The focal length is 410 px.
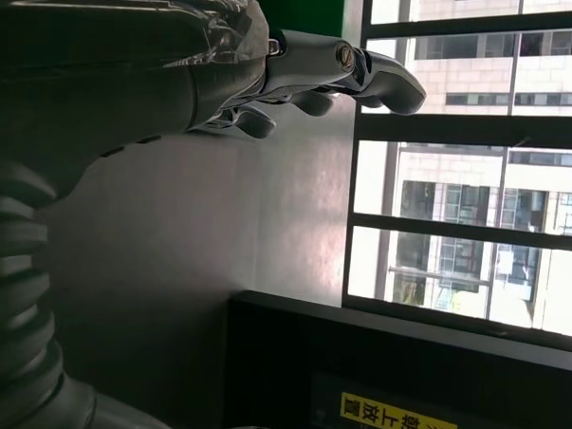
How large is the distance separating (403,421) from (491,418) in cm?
6.1

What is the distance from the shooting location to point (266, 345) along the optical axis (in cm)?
34.7

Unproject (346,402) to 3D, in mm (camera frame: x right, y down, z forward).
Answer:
(47, 146, 314)

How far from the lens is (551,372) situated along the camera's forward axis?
24.9 centimetres

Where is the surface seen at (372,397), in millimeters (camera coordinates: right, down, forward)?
(65, 138, 304)

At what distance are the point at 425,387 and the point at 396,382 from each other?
0.021m

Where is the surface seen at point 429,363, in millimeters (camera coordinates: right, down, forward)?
(104, 107, 288)

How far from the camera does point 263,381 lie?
349 mm

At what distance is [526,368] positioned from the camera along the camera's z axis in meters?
0.256

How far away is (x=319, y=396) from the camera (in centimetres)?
32.5

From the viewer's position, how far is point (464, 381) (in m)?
0.278

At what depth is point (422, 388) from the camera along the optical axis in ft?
0.945

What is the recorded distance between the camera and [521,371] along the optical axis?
0.259m

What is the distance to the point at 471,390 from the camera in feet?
0.901
